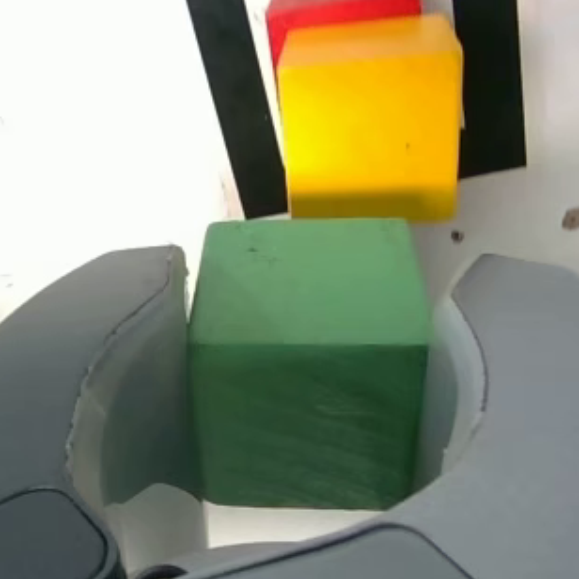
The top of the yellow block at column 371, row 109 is 0.08 m above the work surface.
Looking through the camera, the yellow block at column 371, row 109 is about 0.16 m away.
